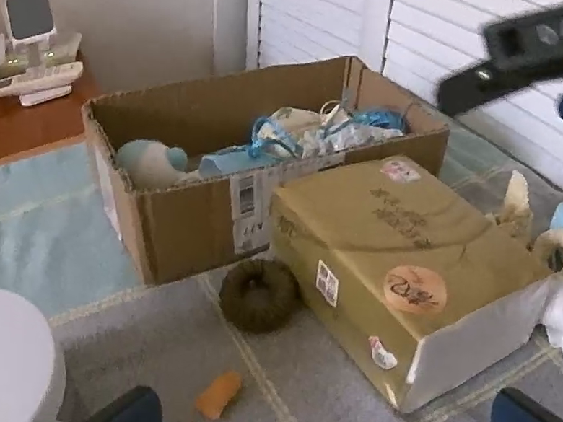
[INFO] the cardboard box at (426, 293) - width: 14.2 cm
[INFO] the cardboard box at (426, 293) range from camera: 23.9 cm
